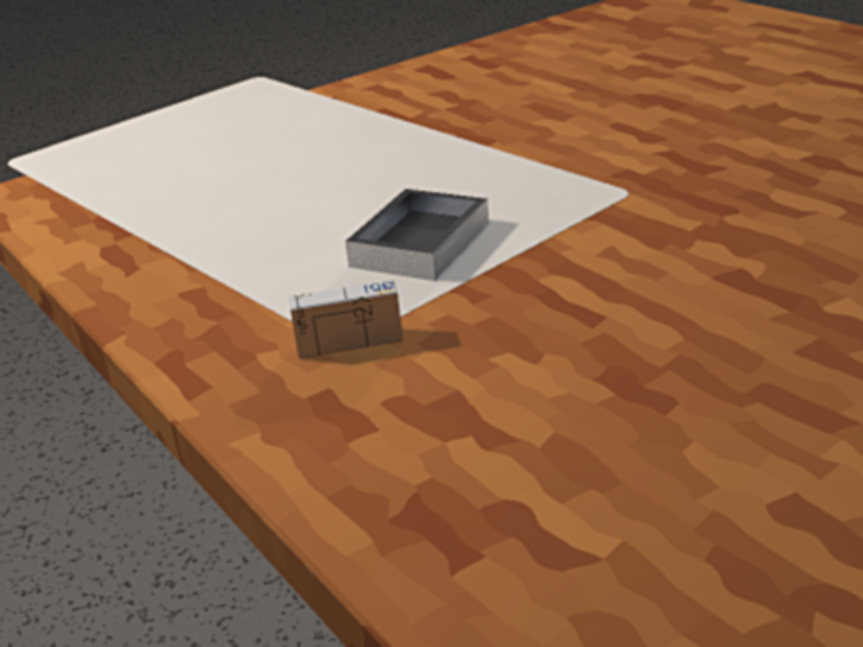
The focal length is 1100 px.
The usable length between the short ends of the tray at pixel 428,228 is 64 mm.
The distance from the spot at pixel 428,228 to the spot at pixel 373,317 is 123 mm.
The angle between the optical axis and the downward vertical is 59°.
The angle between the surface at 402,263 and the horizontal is 90°.
